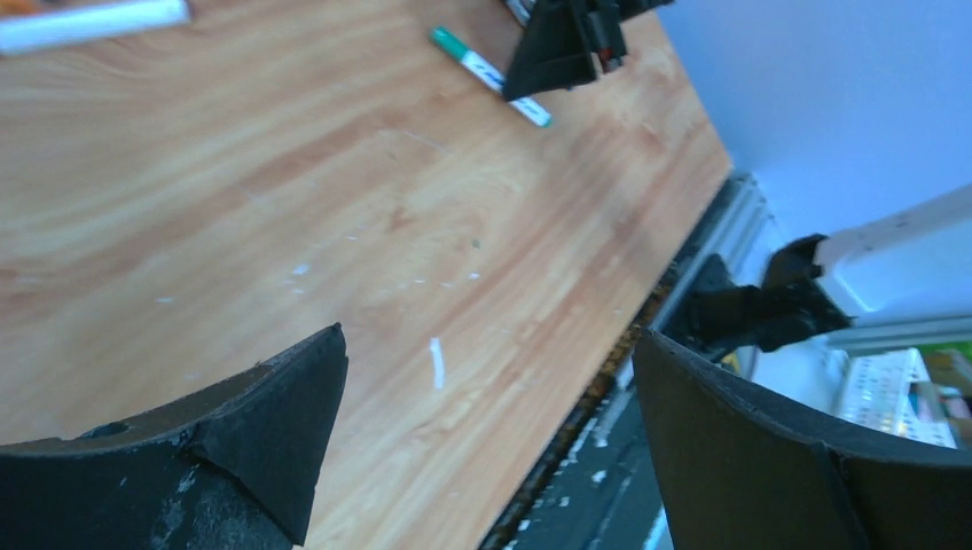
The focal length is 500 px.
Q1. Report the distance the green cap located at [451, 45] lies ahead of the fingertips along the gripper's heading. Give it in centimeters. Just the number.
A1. 30.5

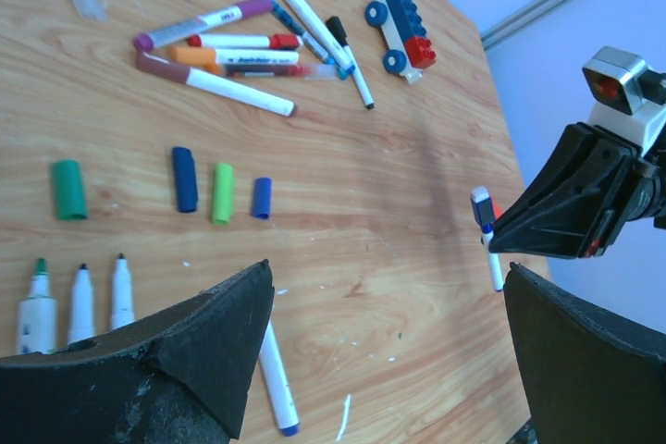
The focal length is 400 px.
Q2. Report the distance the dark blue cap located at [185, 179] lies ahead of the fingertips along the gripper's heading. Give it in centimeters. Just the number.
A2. 10.0

